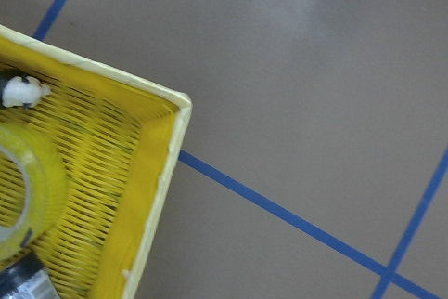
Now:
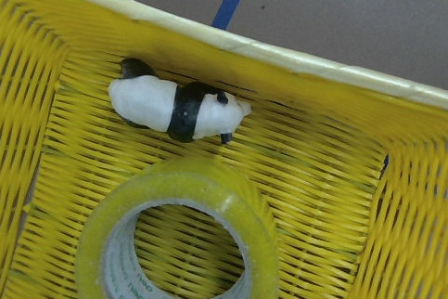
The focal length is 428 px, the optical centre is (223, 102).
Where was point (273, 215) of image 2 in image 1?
[65, 167]
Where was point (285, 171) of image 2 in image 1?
[76, 137]
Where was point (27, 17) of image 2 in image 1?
out of view
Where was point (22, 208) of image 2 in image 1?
out of view
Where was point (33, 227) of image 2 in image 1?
out of view
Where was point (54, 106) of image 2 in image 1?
out of view
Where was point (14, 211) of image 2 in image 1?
out of view
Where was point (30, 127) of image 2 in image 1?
out of view
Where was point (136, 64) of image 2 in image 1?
out of view
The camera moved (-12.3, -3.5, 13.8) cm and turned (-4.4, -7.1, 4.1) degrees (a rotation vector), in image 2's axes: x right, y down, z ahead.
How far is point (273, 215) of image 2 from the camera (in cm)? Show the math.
Match in image 1: (65, 167)
Lens distortion: small
Without the rotation = (65, 167) rotated by (4.4, 7.1, -4.1) degrees = (128, 141)
Parallax in x = 128 − 273 = -145 px
Pixels from centre = 128 − 223 = -95 px
Depth = (focal length × move right − pixels from centre × move ahead) ÷ parallax = (428 × (-12.3) − (-95) × 13.8) ÷ (-145) = (-5264.4 − (-1311)) ÷ (-145) = -3953.4 ÷ (-145) = 27.3 cm
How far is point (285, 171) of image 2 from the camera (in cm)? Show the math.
Match in image 1: (76, 137)
Lens distortion: small
Without the rotation = (76, 137) rotated by (4.4, 7.1, -4.1) degrees = (135, 112)
Parallax in x = 135 − 285 = -150 px
Pixels from centre = 135 − 223 = -88 px
Depth = (focal length × move right − pixels from centre × move ahead) ÷ parallax = (428 × (-12.3) − (-88) × 13.8) ÷ (-150) = (-5264.4 − (-1214.4)) ÷ (-150) = -4050 ÷ (-150) = 27.0 cm
